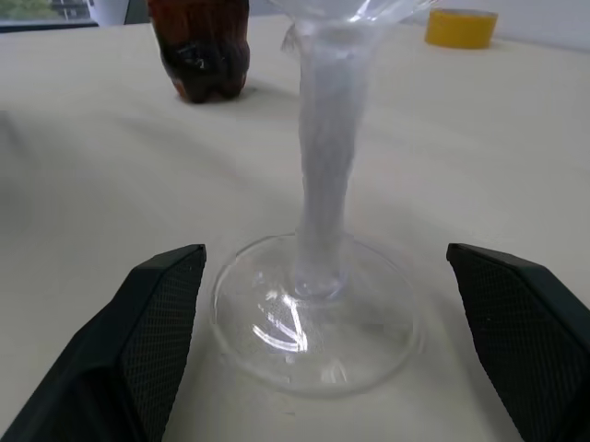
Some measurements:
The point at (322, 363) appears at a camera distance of 0.109 m.
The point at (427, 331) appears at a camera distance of 0.117 m.
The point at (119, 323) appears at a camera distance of 0.060 m.
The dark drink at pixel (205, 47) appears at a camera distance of 0.261 m.
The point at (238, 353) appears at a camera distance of 0.111 m.
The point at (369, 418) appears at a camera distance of 0.097 m.
